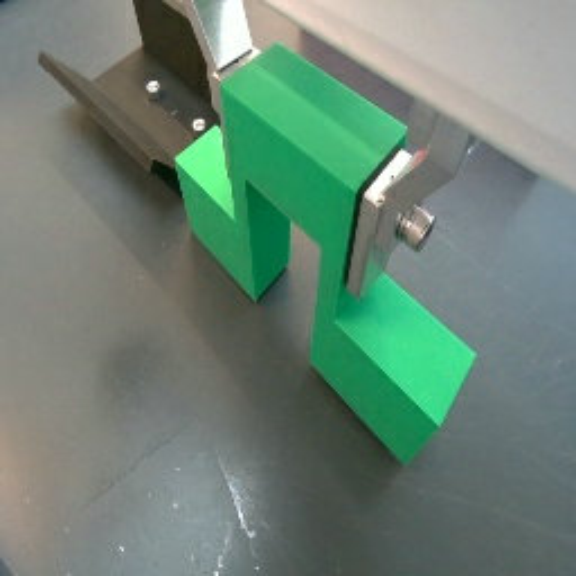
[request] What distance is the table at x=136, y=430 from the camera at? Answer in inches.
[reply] 7.0 inches.
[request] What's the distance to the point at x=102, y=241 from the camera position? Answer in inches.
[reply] 8.8 inches.
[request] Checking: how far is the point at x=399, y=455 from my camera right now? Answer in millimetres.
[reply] 165 millimetres.
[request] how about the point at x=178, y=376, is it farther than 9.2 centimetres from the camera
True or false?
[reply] True.
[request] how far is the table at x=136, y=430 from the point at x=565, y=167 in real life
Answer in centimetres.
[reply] 18.4 centimetres.
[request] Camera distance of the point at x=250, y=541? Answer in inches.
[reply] 6.3 inches.
